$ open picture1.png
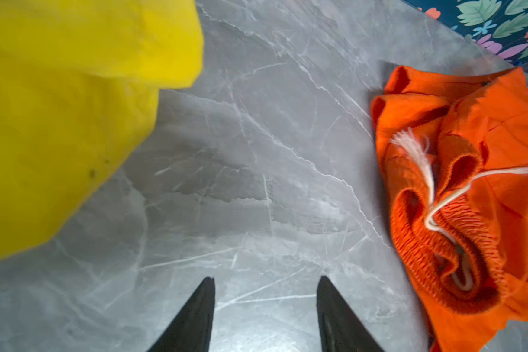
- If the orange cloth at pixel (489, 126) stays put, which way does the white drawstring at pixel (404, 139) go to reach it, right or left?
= right
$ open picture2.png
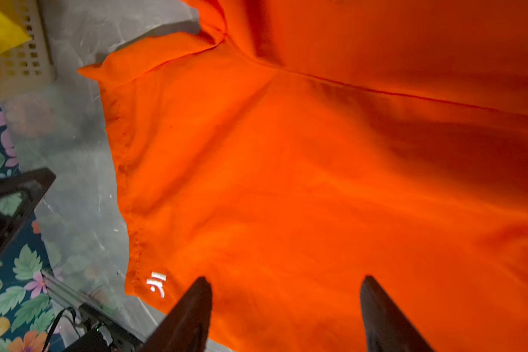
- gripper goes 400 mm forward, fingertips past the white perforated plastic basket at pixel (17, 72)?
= Yes
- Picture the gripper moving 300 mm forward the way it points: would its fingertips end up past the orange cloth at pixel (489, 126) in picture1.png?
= Yes
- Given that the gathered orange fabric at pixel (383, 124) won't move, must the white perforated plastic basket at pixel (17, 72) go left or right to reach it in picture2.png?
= right
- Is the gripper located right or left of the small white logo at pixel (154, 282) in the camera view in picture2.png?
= right
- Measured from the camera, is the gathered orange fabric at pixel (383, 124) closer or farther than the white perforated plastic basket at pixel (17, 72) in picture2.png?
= closer
